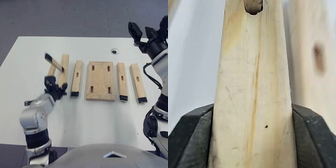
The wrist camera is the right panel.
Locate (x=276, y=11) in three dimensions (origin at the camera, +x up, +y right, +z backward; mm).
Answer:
(50, 17, -115)

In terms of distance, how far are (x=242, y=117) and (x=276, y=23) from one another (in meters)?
0.068

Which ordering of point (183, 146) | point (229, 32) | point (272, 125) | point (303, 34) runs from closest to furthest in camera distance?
point (183, 146) → point (272, 125) → point (229, 32) → point (303, 34)

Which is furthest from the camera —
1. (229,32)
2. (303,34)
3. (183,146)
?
(303,34)

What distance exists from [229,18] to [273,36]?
0.033 meters

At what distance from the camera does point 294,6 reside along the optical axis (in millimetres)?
180

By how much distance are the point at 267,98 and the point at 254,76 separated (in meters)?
0.016

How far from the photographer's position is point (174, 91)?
0.125 metres

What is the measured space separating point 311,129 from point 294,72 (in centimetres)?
8.7

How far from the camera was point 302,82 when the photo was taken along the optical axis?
0.428ft

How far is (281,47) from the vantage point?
0.337 ft

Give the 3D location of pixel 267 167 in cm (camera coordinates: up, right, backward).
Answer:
(-3.8, 0.7, -6.9)

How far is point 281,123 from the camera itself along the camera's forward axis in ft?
0.260

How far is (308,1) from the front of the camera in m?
0.185

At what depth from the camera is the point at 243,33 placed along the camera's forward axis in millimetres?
107

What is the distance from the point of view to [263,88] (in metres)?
0.089

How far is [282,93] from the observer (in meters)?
0.088

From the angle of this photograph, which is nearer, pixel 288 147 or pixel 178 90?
pixel 288 147

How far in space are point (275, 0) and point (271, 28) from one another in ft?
0.086

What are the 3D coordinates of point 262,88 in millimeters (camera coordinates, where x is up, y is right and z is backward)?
(-3, 6, -89)

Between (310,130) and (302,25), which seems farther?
(302,25)

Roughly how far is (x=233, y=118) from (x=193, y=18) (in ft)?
0.423

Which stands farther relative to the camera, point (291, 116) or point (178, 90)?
point (178, 90)
